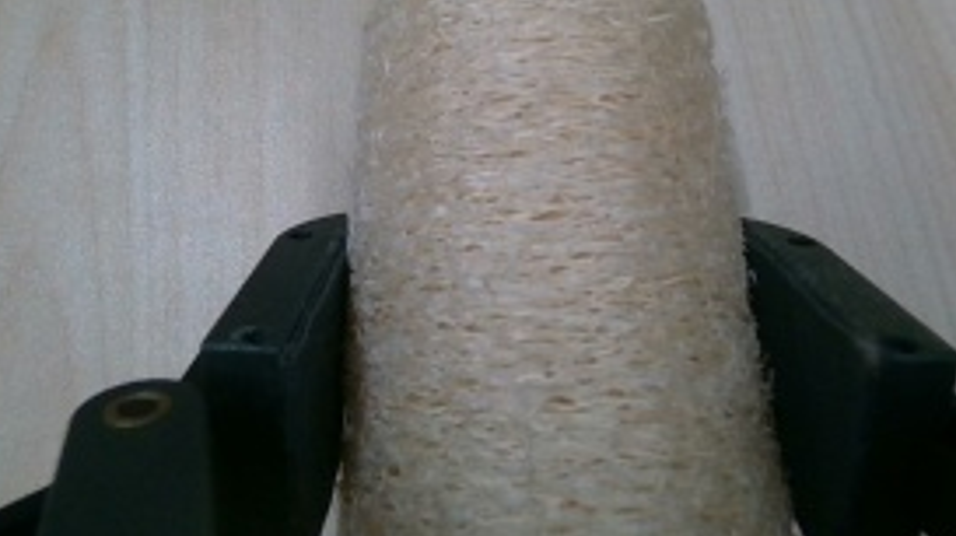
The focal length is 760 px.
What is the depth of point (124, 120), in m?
0.13
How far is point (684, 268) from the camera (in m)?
0.07
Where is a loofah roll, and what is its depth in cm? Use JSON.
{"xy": [565, 502], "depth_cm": 6.2}
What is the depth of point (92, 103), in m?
0.13
